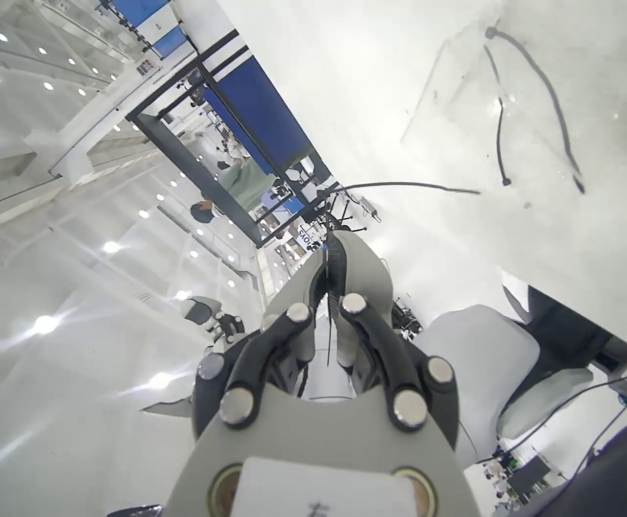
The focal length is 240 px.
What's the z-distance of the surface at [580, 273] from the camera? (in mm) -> About 171 millimetres
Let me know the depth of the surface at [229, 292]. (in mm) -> About 5417 millimetres
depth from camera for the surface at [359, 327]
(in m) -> About 0.083 metres
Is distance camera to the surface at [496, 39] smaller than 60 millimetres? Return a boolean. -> False
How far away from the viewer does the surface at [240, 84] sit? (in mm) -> About 1228 millimetres
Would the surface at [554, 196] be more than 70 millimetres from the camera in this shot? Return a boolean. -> True
